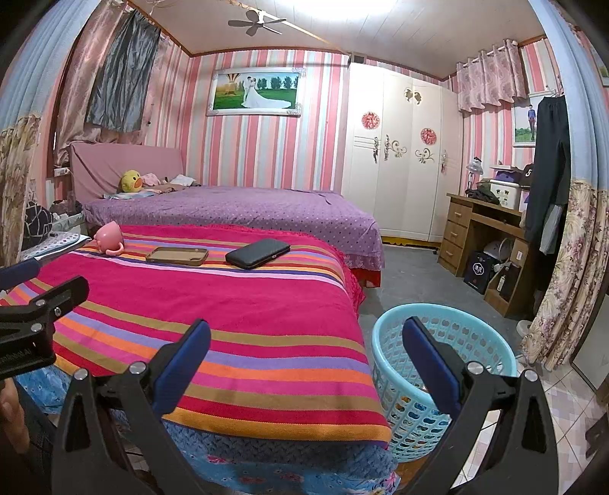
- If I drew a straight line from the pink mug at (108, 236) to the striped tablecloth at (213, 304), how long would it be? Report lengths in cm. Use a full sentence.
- From the pink mug at (108, 236) to the striped tablecloth at (213, 304) it is 38.6 centimeters.
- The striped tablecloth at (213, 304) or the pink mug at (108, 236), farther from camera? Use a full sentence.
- For the striped tablecloth at (213, 304) versus the pink mug at (108, 236), the deeper object is the pink mug.
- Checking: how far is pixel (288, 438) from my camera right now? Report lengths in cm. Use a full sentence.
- The photo places pixel (288, 438) at a depth of 15.7 centimeters.
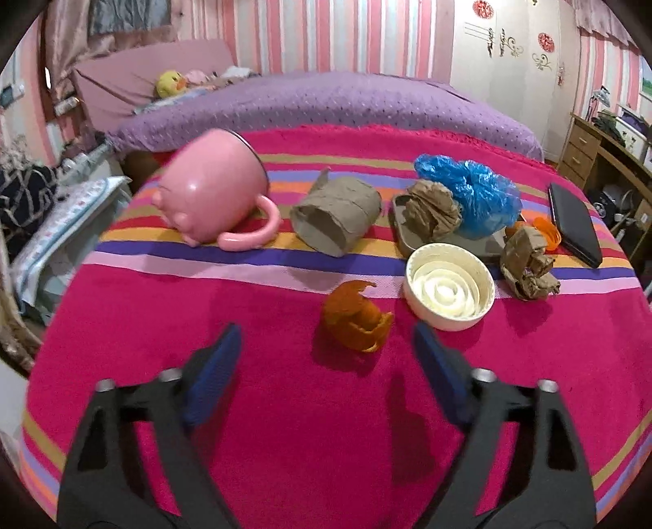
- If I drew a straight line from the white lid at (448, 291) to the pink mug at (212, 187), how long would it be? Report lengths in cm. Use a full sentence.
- From the white lid at (448, 291) to the pink mug at (212, 187) it is 16.8 centimeters.
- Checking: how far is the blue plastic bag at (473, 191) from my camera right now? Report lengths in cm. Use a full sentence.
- The photo places the blue plastic bag at (473, 191) at a depth of 16.4 centimeters.
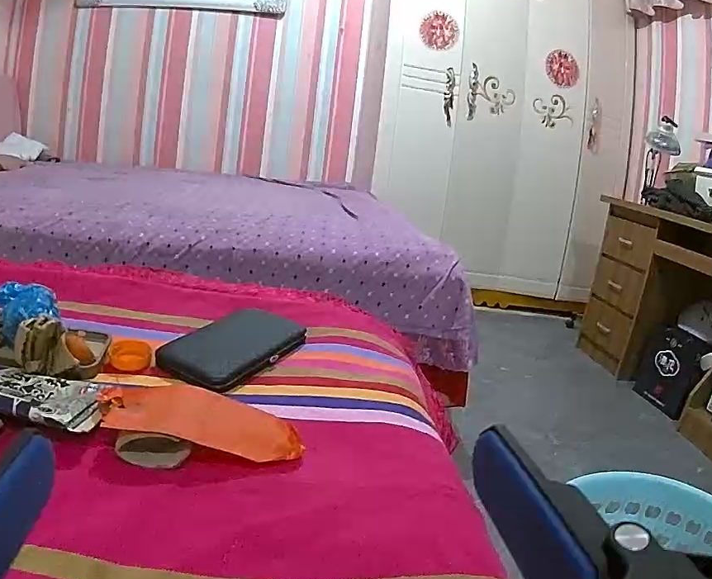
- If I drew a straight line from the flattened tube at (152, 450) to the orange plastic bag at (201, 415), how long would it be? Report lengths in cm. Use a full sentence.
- From the flattened tube at (152, 450) to the orange plastic bag at (201, 415) it is 4.2 centimeters.
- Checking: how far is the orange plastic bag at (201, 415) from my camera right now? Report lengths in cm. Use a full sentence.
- The photo places the orange plastic bag at (201, 415) at a depth of 32.3 centimeters.
